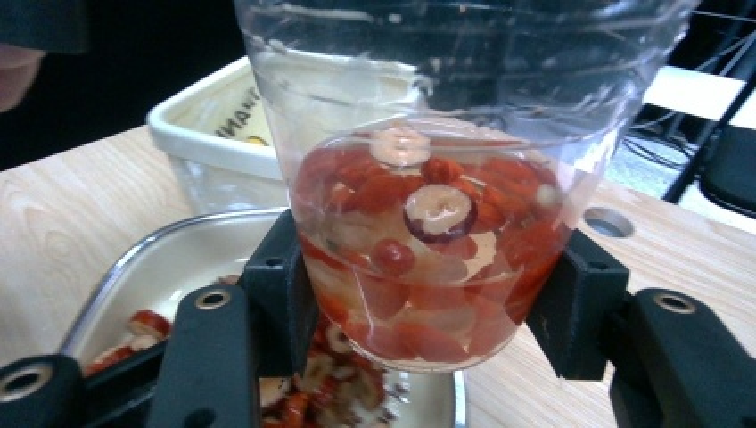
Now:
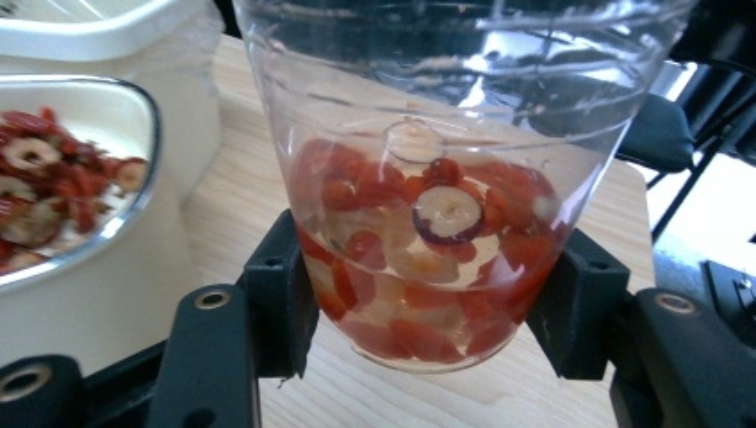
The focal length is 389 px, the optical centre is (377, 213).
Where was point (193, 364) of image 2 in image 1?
on the gripper
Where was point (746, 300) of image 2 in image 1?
out of view
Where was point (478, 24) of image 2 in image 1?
moved
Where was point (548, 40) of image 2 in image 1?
moved
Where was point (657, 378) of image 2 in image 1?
on the gripper
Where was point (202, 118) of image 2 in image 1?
hidden
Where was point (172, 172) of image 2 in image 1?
hidden
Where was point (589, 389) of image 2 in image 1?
out of view
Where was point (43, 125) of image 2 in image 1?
hidden
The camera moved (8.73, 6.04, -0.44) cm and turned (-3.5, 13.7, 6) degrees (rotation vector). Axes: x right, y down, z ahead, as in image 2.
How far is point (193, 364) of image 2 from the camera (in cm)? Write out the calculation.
Match in image 1: it moves with the camera, so can't triangulate
Depth by eye ≈ 5.3 cm
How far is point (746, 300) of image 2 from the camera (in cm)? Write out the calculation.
Match in image 1: out of view, so can't triangulate
Depth by eye ≈ 112.1 cm
